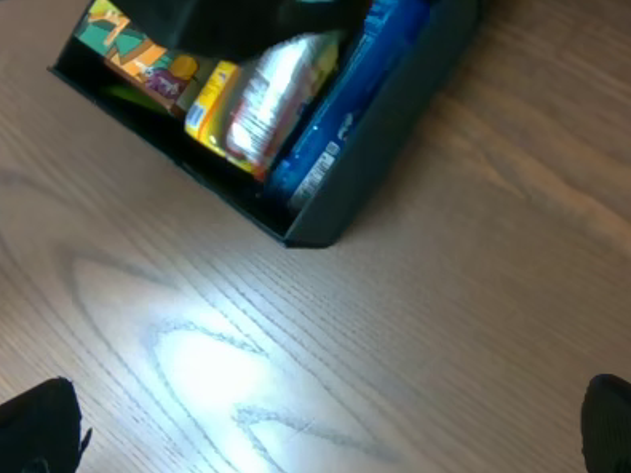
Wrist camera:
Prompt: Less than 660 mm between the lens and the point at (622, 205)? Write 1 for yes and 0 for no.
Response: 1

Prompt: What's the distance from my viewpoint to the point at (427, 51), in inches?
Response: I'd say 11.0 in.

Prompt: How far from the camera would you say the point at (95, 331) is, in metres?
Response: The depth is 0.402 m.

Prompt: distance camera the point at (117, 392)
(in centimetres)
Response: Looks like 39.4 cm.

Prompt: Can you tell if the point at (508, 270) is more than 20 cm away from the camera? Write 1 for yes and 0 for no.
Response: 1

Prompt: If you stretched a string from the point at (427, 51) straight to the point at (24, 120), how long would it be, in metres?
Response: It comes to 0.340 m.

